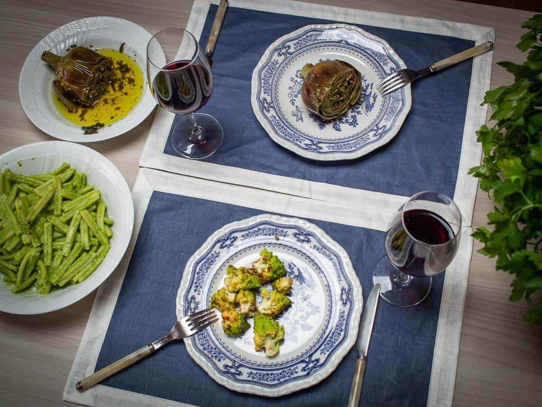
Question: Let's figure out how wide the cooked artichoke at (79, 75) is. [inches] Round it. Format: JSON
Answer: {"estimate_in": 4}

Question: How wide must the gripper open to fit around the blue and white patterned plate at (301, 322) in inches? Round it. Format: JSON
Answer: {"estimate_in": 9}

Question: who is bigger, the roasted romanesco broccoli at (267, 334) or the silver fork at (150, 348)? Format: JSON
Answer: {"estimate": "silver fork"}

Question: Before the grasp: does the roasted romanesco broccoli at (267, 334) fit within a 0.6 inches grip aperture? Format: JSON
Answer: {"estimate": false}

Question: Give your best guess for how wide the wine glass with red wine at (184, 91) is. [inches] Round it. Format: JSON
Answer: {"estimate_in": 3}

